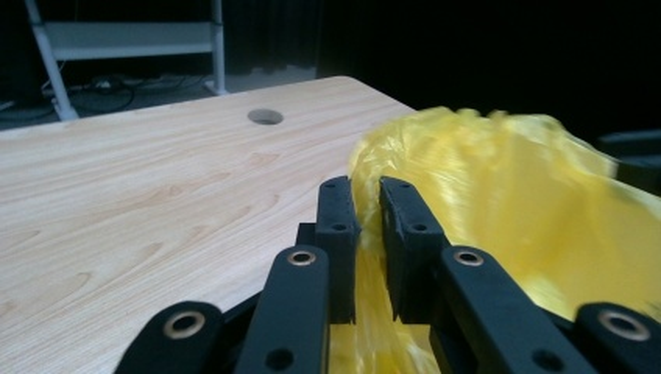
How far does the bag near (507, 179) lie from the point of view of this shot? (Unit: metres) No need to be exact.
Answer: 0.18 meters
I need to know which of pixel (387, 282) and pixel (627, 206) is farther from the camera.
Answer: pixel (627, 206)
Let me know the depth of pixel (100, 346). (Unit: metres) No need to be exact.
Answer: 0.20 meters
